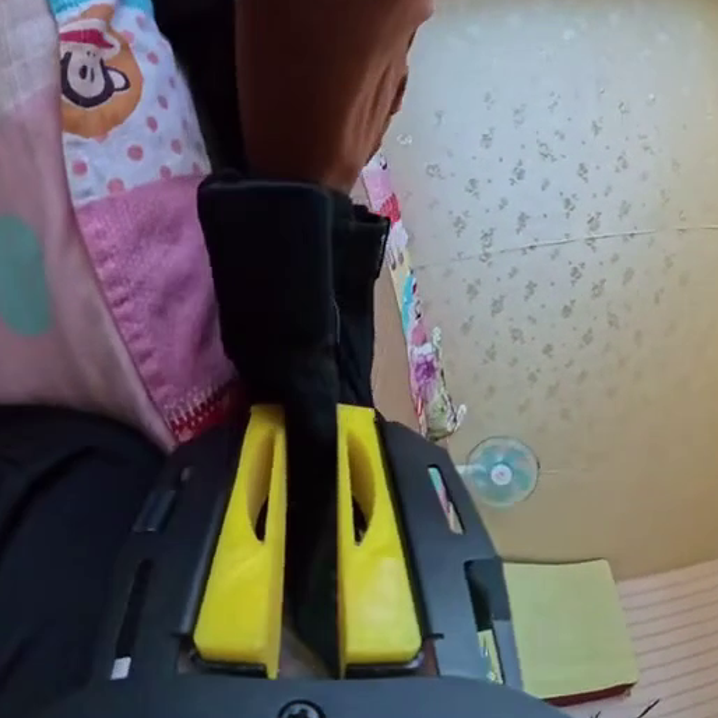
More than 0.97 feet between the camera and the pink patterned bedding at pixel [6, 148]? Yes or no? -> no
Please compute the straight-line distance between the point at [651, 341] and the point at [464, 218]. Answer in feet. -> 3.6 feet
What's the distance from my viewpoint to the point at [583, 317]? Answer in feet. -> 5.5 feet
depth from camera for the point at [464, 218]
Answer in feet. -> 5.3 feet
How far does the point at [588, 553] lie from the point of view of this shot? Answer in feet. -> 7.2 feet
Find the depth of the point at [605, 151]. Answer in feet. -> 4.6 feet
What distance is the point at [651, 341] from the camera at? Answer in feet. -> 5.4 feet
